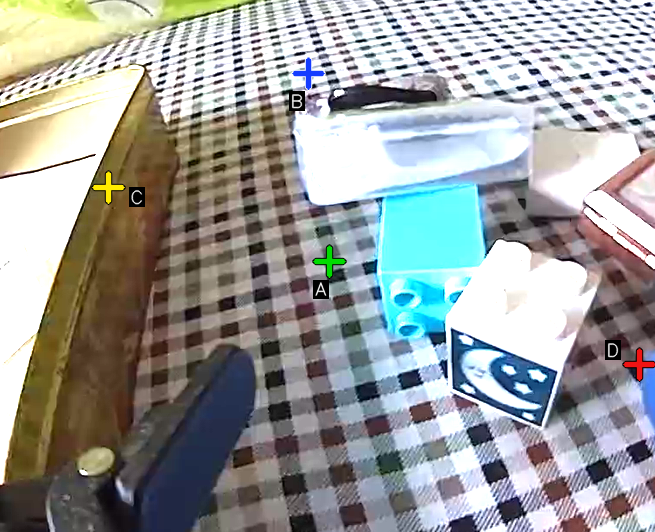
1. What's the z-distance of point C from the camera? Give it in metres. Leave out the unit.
0.177
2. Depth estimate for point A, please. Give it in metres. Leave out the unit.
0.197
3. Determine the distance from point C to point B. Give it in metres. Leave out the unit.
0.167
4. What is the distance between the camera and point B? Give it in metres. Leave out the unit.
0.303
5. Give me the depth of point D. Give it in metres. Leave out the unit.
0.141
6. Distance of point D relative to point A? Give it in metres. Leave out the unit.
0.114
